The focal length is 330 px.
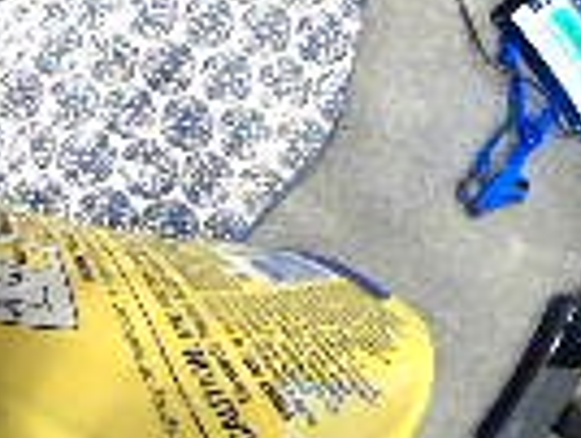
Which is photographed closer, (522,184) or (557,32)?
(557,32)

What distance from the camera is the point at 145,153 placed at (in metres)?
0.205

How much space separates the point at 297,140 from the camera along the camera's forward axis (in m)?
0.221

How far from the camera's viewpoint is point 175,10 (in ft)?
0.611

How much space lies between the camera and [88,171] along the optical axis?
188 millimetres

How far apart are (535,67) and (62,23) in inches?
14.76

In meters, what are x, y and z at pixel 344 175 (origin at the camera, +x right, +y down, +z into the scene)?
(0.040, -0.030, 0.240)

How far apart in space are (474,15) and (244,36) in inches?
7.66

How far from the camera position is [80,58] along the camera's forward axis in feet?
0.589

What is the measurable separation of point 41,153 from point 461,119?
30.2 cm

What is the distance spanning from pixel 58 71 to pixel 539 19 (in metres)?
0.350

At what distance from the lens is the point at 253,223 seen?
24.6cm

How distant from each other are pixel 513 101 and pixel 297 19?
0.602ft

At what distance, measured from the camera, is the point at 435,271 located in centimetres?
25.0

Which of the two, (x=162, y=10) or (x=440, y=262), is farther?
(x=440, y=262)

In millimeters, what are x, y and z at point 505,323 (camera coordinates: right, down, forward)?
(174, 100, 255)

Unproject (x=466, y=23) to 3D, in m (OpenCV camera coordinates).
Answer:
(0.151, -0.145, 0.217)

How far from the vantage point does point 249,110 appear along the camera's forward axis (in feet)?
0.720

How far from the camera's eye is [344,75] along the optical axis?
0.686 feet

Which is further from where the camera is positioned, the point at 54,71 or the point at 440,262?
the point at 440,262

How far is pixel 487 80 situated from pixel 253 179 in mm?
201
